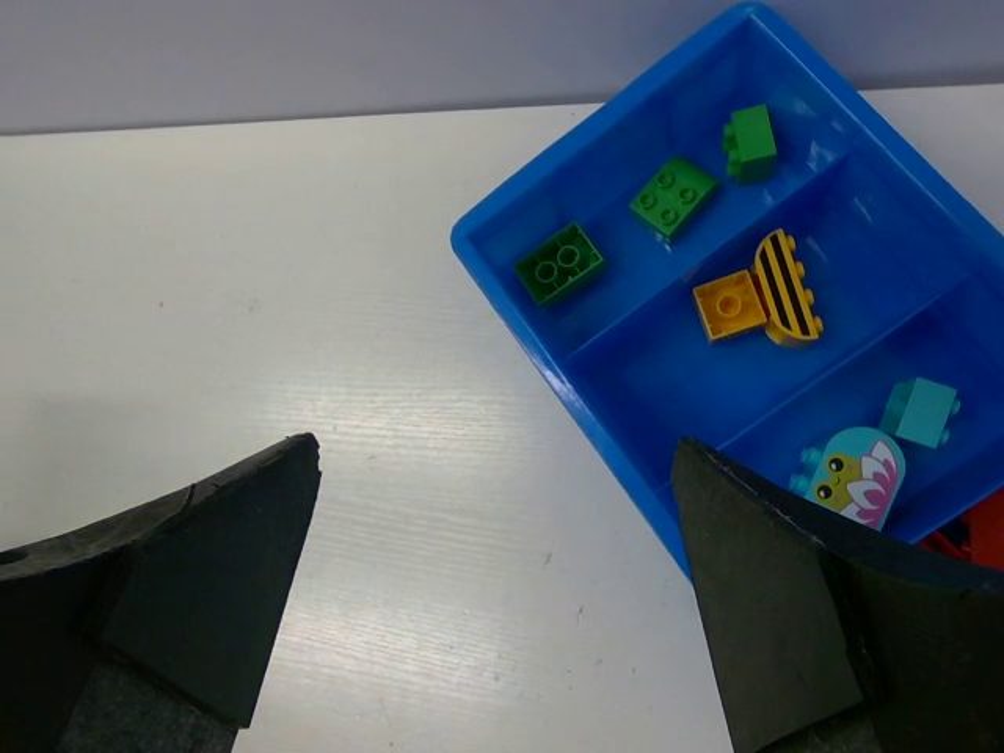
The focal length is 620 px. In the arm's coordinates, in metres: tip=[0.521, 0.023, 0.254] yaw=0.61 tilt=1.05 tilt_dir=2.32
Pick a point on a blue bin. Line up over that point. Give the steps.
Blue bin: pixel (542, 336)
Going straight down, the gripper lands at: (603, 464)
Error right in the image ≈ -0.020 m
Error up in the image ≈ 0.062 m
Image right, in the arm's axes = (cos(yaw), sin(yaw)) = (cos(0.61), sin(0.61)) = (0.820, 0.573)
Image up, in the arm's axes = (-sin(yaw), cos(yaw)) = (-0.573, 0.820)
Move = error right × image right + error up × image up = -0.020 × (0.820, 0.573) + 0.062 × (-0.573, 0.820) = (-0.052, 0.039) m
Goal = tip + move = (0.521, 0.023) + (-0.052, 0.039) = (0.469, 0.062) m
Distance to move = √((-0.052)² + 0.039²) = 0.065 m
Already lined up (within 0.02 m)? 0.065 ≥ 0.02, so no
